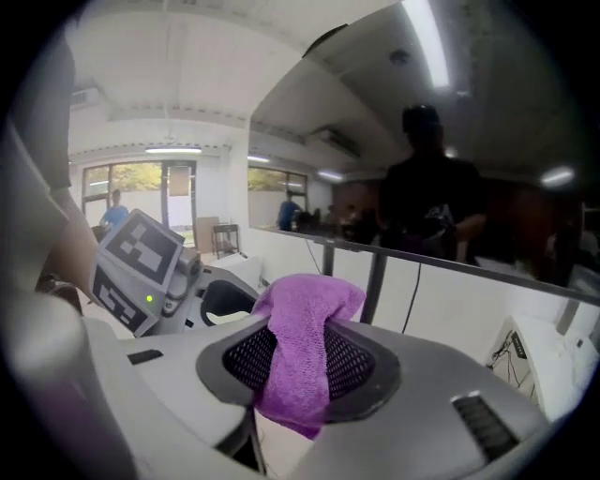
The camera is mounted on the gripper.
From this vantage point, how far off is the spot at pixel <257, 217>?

28 inches.

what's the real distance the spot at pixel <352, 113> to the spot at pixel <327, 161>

5 inches.

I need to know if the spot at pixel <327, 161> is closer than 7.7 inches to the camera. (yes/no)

No.

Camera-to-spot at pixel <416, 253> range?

8 inches.

